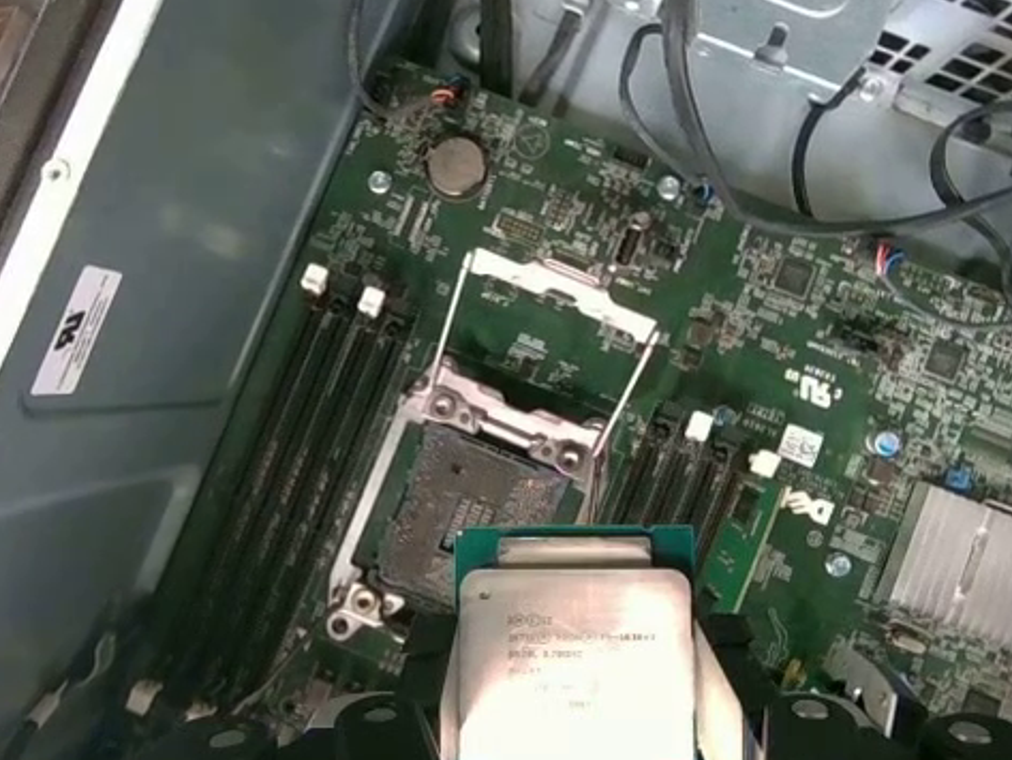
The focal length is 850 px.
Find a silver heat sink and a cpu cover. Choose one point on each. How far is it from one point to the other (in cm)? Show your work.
Silver heat sink: pixel (963, 564), depth ≈ 27.7 cm
Cpu cover: pixel (561, 335), depth ≈ 29.4 cm
Offset in the image plane ≈ 15.2 cm
Depth offset = 29.4 - 27.7 = 1.7 cm
Distance = √(offset in the image plane² + depth offset²) = √(15.2² + 1.7²) = 15.3 cm
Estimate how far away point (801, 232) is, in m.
0.286
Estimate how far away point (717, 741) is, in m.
0.130
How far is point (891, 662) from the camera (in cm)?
28.3
